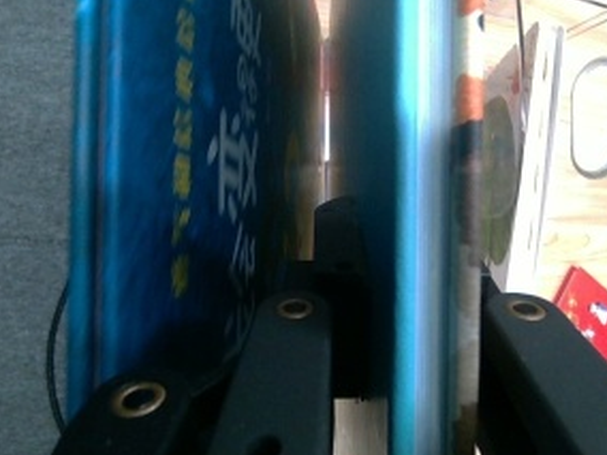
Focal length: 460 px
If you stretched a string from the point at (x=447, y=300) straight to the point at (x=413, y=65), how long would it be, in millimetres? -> About 31 mm.
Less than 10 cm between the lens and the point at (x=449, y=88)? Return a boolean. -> True
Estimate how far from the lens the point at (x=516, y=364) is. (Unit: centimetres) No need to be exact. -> About 6 cm.
